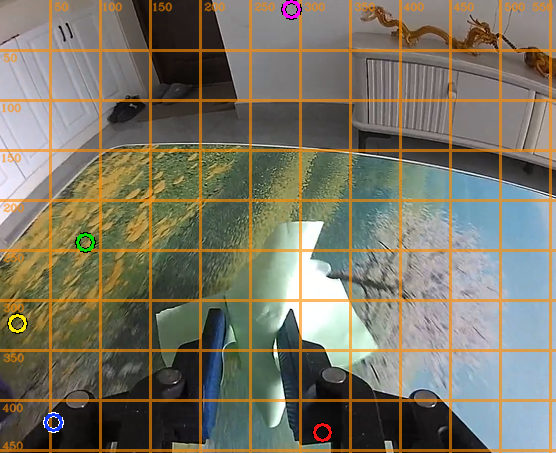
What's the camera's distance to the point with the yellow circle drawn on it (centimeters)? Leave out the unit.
17.2

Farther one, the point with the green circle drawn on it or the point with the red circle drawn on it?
point with the green circle drawn on it

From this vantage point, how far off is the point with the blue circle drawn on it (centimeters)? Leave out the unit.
4.7

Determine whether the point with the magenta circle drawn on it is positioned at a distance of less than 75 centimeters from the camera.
No.

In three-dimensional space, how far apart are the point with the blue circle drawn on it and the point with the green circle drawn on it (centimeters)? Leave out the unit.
21.9

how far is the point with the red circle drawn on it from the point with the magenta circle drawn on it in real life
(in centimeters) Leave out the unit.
130.5

